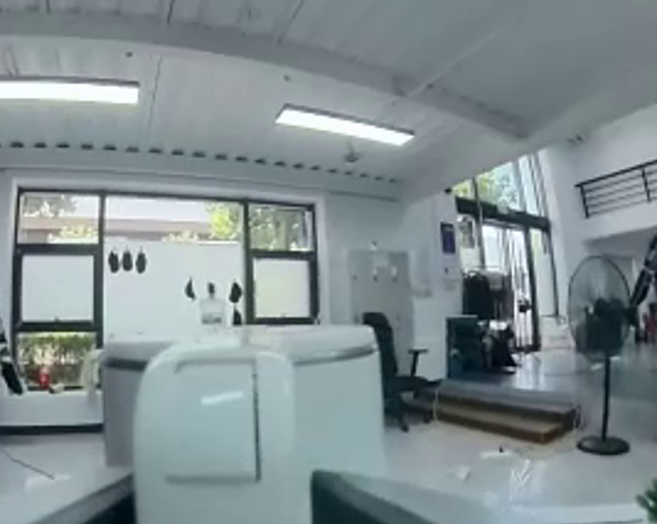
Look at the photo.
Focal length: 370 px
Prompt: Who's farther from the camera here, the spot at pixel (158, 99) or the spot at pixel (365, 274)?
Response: spot at pixel (365, 274)

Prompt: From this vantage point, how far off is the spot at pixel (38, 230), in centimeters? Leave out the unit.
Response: 312

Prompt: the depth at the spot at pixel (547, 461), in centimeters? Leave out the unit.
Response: 233

